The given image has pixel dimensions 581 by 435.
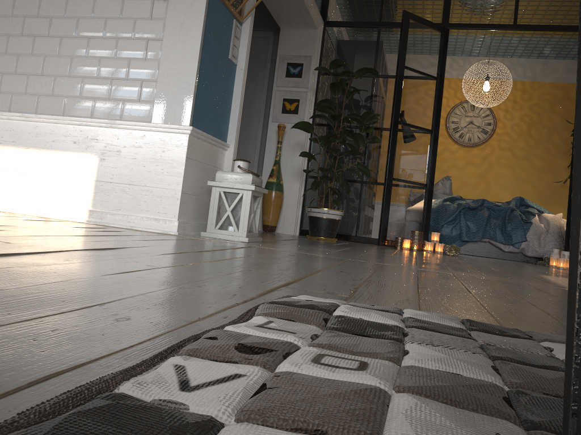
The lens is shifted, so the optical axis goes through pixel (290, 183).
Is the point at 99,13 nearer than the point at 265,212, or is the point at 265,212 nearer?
the point at 99,13

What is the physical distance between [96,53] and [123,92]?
0.31 m

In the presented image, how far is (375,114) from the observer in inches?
185

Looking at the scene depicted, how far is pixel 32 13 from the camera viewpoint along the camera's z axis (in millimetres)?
3058

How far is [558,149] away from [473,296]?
681cm

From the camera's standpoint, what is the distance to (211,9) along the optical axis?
2.88m

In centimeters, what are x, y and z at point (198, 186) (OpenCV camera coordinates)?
(-54, 2, 293)

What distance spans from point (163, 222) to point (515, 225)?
13.0 ft

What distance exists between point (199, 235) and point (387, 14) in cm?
361

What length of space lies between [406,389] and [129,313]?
1.47 ft

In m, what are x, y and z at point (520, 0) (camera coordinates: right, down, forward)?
(2.33, -1.85, 5.09)

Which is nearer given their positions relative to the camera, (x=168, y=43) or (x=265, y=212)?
(x=168, y=43)

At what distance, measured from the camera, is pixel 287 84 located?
5427 millimetres

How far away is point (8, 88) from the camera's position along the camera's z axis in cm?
305

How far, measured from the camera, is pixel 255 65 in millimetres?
5949

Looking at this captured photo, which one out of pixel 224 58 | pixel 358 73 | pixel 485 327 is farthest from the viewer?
pixel 358 73

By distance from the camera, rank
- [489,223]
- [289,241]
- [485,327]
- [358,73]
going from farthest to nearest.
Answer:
[489,223], [358,73], [289,241], [485,327]

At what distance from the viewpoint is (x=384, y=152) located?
5.27 meters

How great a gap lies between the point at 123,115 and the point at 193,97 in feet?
1.42

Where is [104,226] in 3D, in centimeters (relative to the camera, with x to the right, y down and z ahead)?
(-100, 23, 268)

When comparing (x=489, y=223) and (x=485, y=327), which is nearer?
(x=485, y=327)

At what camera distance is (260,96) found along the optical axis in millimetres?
5879

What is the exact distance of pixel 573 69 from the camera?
7.37 meters
